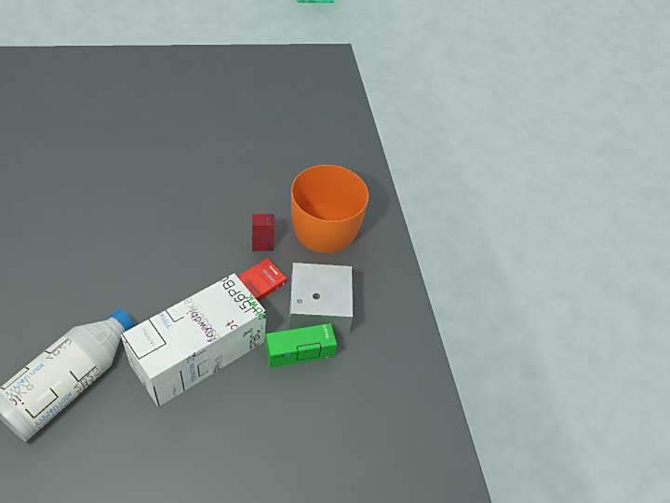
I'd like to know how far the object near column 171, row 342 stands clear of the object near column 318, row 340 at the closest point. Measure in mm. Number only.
6

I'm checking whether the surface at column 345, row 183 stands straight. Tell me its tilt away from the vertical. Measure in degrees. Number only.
3

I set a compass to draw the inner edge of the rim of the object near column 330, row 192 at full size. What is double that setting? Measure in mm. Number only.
108

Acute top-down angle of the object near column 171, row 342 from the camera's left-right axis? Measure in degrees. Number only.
39

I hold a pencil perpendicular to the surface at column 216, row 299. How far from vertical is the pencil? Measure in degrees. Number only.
0

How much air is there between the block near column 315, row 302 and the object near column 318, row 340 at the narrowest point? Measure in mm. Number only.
5

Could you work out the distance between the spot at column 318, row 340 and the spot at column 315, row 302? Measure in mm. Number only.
52

